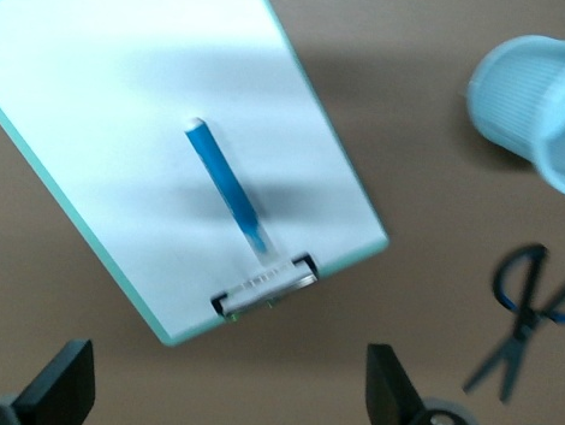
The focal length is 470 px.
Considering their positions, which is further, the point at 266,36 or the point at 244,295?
the point at 244,295

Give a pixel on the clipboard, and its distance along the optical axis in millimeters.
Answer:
(94, 76), 334 millimeters

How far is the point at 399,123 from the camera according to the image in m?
0.354

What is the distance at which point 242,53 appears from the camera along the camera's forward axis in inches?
13.00

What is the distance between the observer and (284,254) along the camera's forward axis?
1.289 feet

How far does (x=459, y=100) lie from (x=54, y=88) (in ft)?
0.997

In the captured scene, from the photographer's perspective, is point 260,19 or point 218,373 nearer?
point 260,19

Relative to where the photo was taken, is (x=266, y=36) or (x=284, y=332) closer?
(x=266, y=36)

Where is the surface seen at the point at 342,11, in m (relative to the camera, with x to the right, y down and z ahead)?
(0.042, -0.142, 0.322)

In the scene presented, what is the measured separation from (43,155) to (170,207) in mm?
106

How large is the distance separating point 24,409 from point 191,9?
0.280m

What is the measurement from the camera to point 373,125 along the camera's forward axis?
0.355 m

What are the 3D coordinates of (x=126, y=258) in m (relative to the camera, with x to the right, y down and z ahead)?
(-0.132, 0.038, 0.392)

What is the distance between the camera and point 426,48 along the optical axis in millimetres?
334

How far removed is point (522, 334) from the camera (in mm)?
429

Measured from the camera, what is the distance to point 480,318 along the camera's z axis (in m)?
0.424

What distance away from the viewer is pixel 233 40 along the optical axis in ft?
1.071

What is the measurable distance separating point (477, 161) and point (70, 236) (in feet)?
1.105
